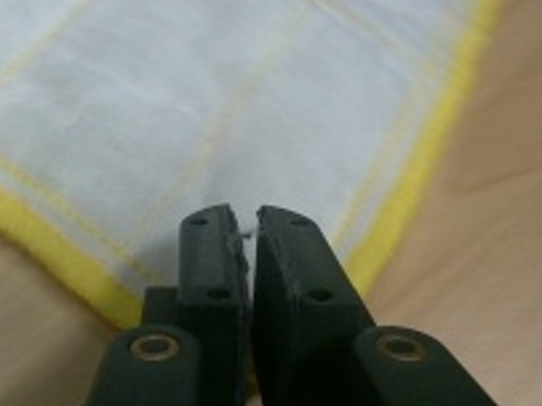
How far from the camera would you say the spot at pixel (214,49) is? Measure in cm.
14.6 centimeters

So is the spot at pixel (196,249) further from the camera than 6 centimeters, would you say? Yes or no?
Yes

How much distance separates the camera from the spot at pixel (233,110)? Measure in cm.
13.8 centimeters

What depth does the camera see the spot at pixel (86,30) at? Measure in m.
0.138 meters

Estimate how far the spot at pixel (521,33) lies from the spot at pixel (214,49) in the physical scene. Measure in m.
0.092 meters

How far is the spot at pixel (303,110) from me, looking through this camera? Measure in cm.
14.3 centimeters

